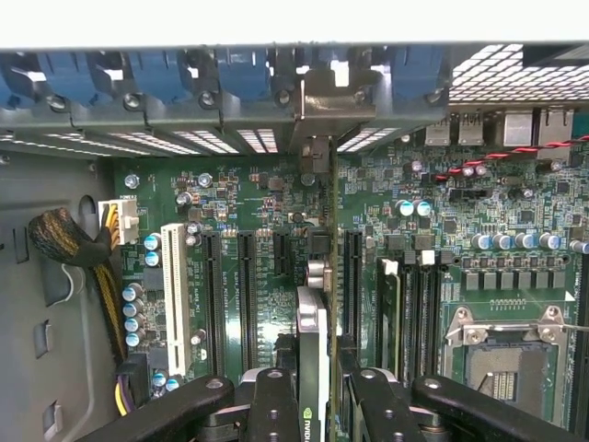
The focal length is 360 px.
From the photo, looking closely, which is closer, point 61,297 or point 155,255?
point 61,297

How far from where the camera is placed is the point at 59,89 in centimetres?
8.8

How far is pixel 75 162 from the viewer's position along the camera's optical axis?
0.182m

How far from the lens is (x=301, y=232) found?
0.696 ft

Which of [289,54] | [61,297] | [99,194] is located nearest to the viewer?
[289,54]

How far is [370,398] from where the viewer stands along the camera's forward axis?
91 mm

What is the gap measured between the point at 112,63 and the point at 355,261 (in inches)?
6.20

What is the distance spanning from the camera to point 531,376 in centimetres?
22.3

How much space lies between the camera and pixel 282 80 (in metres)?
0.098

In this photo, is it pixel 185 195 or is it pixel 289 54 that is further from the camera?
pixel 185 195

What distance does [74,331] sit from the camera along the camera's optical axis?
179 millimetres

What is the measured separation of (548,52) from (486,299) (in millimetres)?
176

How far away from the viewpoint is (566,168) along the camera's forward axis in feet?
0.693

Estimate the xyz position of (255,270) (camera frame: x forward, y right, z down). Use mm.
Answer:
(213, -22, 26)

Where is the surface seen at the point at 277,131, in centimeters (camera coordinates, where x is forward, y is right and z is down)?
(12.0, -0.5, -3.1)

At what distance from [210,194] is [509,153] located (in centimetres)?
15.5

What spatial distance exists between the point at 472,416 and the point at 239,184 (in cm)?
15.9

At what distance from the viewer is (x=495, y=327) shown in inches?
8.51

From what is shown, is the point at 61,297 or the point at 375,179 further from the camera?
the point at 375,179

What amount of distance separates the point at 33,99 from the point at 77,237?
0.068 m

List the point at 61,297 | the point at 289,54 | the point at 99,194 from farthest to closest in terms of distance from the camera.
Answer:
1. the point at 99,194
2. the point at 61,297
3. the point at 289,54

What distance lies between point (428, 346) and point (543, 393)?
3.23 inches

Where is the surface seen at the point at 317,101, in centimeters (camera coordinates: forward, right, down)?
(9.7, 0.7, -3.3)
